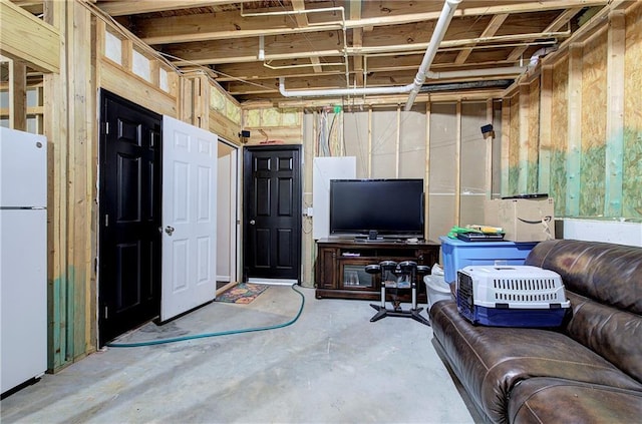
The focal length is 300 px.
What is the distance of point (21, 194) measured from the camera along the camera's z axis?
1.83m

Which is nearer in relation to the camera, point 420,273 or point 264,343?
point 264,343

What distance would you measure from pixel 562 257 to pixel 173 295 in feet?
10.8

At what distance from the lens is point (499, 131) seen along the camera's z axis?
161 inches

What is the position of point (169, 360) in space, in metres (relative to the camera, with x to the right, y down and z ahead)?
(-1.14, 1.12, 2.25)

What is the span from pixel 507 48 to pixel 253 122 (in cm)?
340

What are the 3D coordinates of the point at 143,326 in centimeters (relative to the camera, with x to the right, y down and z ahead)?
(-170, 110, 288)

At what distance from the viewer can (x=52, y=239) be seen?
2.06 meters

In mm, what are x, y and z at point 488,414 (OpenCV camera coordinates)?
(735, 892, 1316)

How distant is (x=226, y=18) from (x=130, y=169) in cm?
164

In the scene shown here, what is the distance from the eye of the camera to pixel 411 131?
4.27 metres

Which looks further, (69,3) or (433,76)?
(433,76)

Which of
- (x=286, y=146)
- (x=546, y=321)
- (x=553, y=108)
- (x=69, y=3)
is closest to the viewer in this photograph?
(x=546, y=321)

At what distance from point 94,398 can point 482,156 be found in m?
4.67

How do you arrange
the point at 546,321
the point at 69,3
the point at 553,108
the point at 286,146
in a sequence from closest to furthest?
the point at 546,321, the point at 69,3, the point at 553,108, the point at 286,146

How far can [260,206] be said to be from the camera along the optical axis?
15.1ft

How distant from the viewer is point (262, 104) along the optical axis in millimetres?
4551

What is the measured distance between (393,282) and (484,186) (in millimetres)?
1938

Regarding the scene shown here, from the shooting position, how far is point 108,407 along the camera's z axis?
5.61 feet

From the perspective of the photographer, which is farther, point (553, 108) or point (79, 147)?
point (553, 108)

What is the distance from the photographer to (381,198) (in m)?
3.95

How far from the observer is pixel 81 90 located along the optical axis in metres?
2.23

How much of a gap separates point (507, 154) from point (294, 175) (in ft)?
9.63
